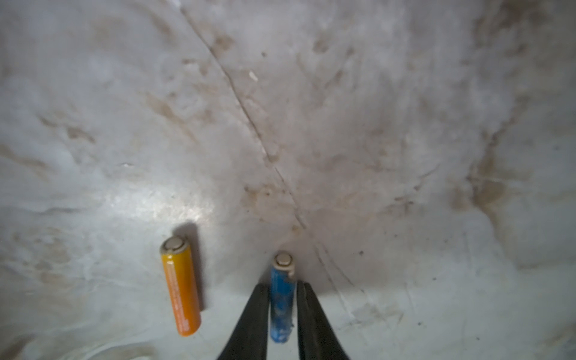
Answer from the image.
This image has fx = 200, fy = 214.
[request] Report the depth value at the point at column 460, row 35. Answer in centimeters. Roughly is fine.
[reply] 6 centimeters
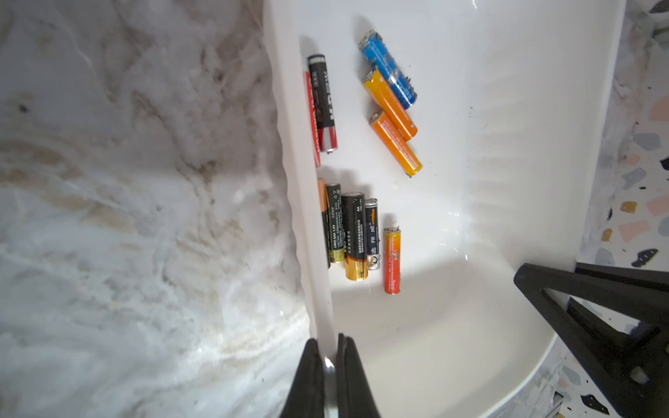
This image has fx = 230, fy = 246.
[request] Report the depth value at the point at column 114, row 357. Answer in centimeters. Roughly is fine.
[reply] 13 centimeters
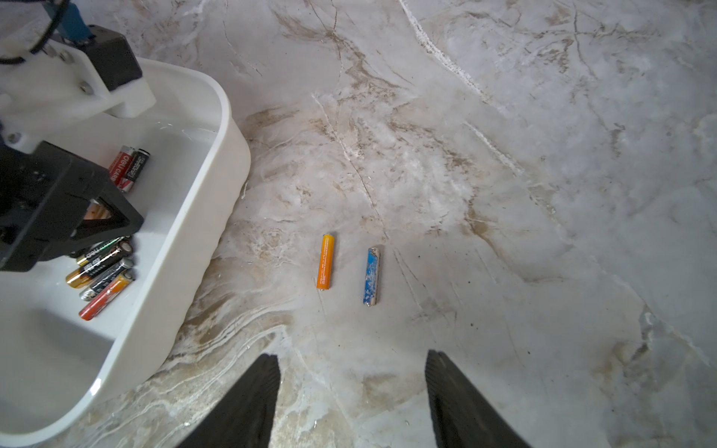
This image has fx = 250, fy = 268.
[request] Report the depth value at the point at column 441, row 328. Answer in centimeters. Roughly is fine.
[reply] 20 centimeters
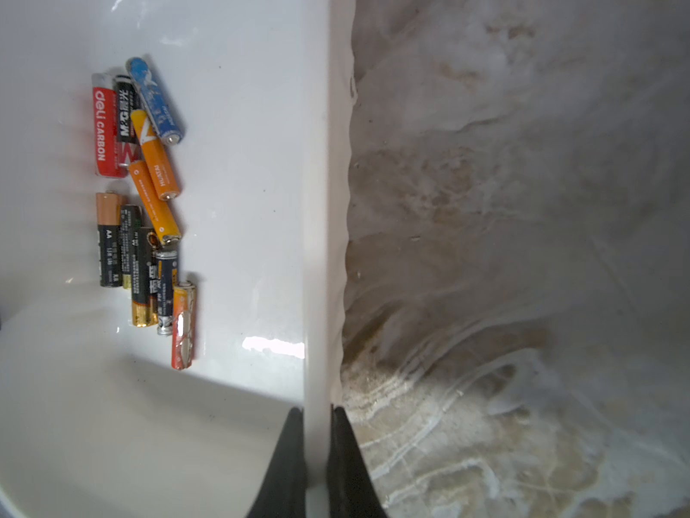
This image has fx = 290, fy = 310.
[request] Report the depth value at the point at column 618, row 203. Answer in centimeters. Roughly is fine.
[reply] 11 centimeters
